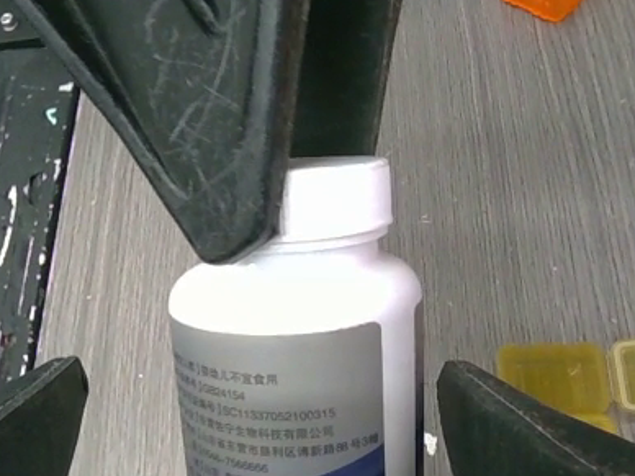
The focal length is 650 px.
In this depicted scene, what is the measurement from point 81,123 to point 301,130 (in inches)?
10.21

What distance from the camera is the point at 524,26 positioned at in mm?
359

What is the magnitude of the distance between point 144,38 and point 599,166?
0.27m

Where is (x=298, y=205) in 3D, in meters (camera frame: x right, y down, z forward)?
(-0.003, -0.005, 0.106)

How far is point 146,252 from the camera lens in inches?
12.93

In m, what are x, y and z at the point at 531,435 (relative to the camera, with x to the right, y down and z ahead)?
(0.032, 0.030, 0.098)

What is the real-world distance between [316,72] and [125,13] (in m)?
0.06

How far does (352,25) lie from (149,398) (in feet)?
0.69

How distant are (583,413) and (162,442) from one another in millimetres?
178

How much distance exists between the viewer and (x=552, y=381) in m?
0.26

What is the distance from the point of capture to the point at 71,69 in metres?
0.10

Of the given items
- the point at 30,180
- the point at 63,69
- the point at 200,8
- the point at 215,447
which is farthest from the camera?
the point at 63,69

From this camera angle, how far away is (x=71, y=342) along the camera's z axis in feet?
1.02

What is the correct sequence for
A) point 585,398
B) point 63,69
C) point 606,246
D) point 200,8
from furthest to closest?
point 63,69 → point 606,246 → point 585,398 → point 200,8

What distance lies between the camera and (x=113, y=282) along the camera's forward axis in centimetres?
32.3

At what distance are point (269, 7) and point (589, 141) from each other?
272mm

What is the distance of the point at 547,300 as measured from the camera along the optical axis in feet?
0.96

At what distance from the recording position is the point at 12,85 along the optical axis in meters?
0.39

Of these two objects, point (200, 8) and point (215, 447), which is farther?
point (215, 447)

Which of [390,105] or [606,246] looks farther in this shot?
[390,105]

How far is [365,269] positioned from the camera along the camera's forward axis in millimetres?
112

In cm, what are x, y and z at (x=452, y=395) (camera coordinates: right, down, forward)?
(2.9, 3.4, 13.8)

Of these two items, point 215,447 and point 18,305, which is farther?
point 18,305
